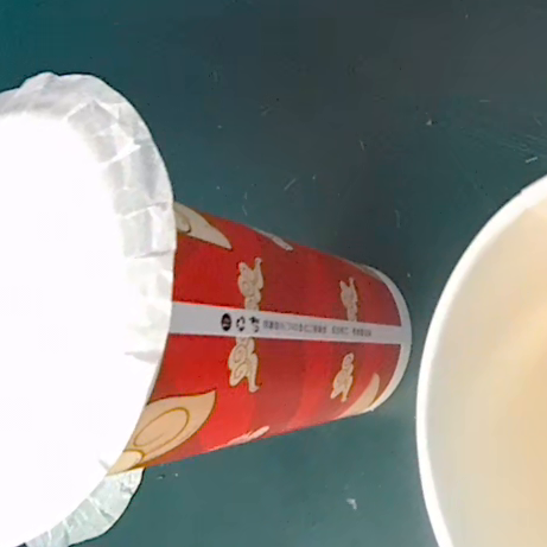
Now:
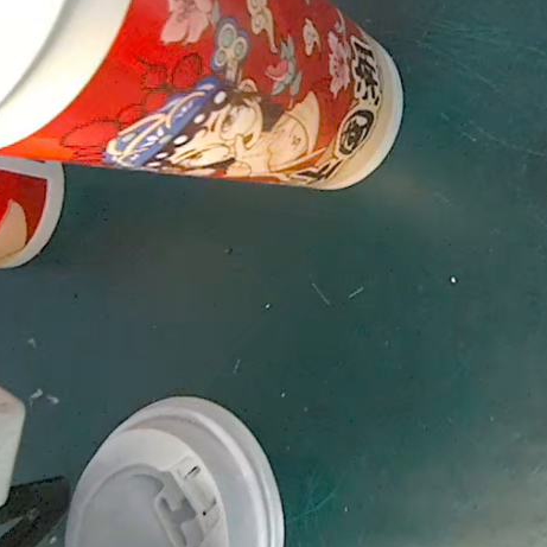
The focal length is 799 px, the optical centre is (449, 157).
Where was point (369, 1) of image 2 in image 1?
out of view
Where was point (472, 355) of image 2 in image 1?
out of view
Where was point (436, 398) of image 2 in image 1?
out of view
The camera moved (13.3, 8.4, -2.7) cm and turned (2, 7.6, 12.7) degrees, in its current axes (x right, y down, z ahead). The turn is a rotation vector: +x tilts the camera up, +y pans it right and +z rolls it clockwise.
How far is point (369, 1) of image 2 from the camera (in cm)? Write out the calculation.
Same point in image 1: out of view, so can't triangulate
Estimated depth ≈ 32.4 cm
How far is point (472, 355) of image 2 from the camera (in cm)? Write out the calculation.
Same point in image 1: out of view, so can't triangulate
Estimated depth ≈ 28.5 cm
